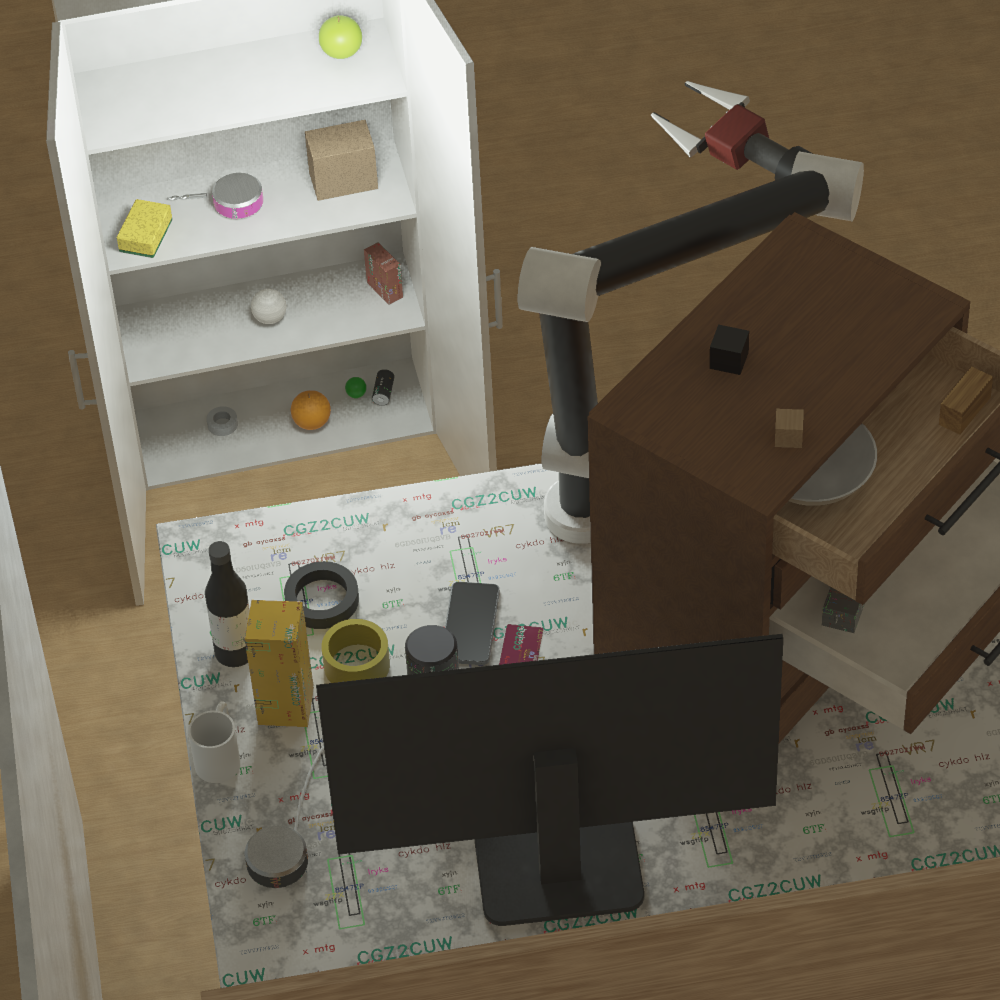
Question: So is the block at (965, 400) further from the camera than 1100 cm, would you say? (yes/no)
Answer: no

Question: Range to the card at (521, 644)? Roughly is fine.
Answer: Roughly 476 cm.

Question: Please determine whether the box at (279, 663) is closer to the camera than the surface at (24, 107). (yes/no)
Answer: yes

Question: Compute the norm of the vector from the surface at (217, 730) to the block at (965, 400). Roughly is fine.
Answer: Straight line: 114 cm.

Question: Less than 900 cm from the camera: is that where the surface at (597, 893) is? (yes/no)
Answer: yes

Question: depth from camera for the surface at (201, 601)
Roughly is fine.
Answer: Estimated at 484 cm.

